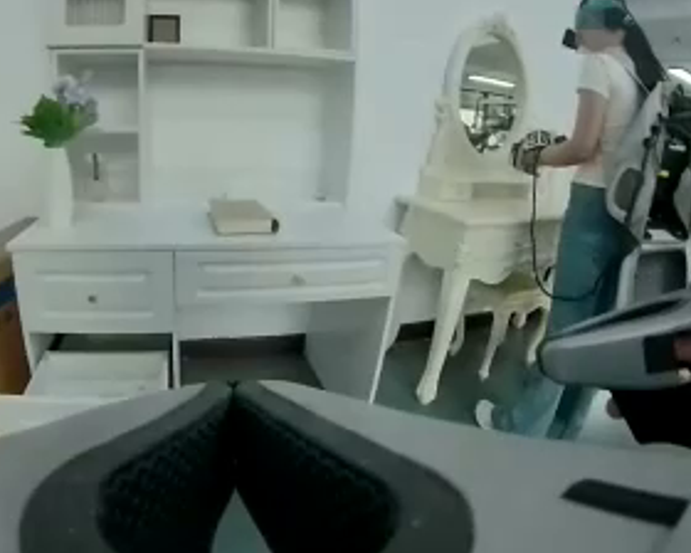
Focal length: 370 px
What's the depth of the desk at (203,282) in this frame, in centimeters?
83.7
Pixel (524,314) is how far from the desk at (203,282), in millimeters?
2084
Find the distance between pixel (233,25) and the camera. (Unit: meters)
1.121
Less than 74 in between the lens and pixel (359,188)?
Yes
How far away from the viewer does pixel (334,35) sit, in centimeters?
120.3
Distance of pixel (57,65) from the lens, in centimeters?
74.6
